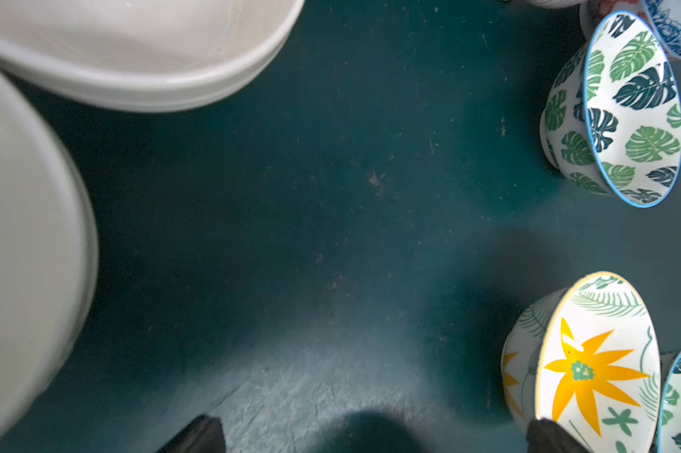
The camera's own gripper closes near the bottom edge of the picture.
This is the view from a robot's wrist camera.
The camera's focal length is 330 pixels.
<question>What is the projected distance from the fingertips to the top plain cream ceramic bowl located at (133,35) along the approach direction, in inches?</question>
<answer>3.6 inches.</answer>
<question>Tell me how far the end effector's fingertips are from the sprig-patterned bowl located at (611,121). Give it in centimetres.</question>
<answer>28.5 centimetres.</answer>
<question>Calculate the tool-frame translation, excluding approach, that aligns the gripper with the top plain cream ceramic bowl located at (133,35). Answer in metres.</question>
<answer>Left 0.097 metres / up 0.100 metres.</answer>
